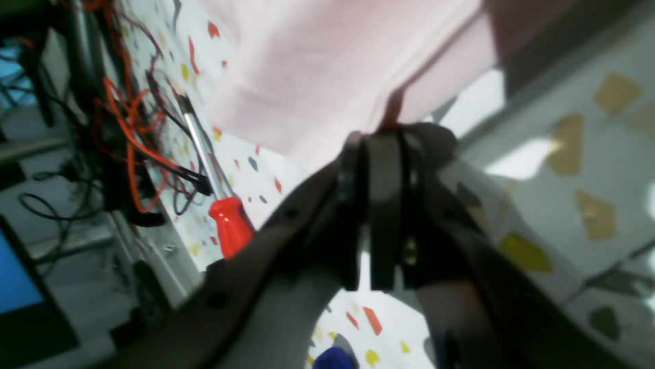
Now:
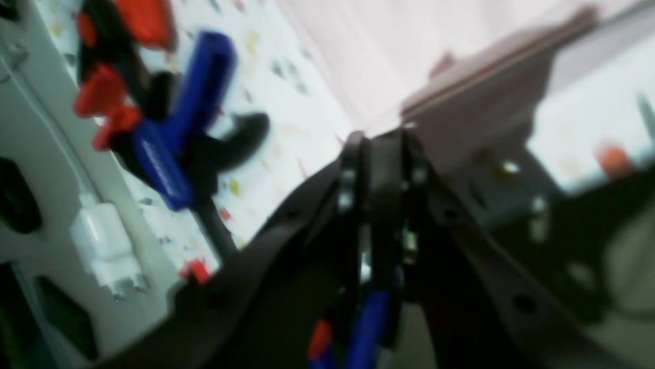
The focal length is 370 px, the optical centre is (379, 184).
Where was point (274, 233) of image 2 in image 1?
on the gripper
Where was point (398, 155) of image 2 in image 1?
on the gripper
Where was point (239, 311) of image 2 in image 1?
on the gripper
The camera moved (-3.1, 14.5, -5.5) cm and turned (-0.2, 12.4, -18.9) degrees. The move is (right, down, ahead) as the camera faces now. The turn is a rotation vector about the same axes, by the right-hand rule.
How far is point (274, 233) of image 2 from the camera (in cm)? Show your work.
In image 1: it moves with the camera, so can't triangulate
Depth by eye ~ 7.9 cm
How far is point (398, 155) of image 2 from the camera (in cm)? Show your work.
In image 1: it moves with the camera, so can't triangulate
Depth by eye ~ 10.1 cm
